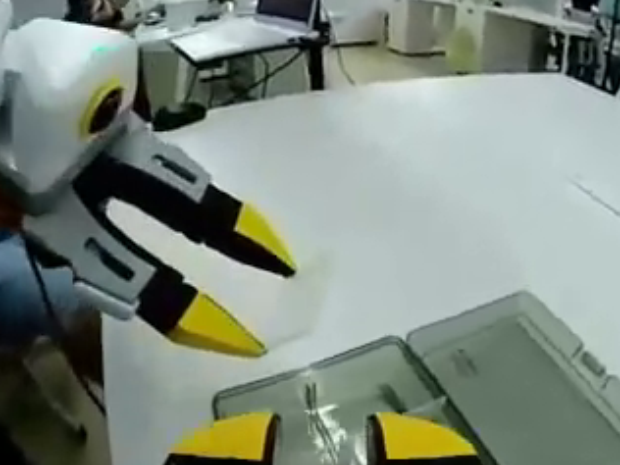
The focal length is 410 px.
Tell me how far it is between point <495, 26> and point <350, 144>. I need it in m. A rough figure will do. 3.97 m
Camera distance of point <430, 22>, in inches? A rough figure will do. 169 in
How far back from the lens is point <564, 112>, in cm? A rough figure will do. 73 cm
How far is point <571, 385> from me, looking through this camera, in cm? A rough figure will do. 23 cm
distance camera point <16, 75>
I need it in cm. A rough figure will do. 11 cm
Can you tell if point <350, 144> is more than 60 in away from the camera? no
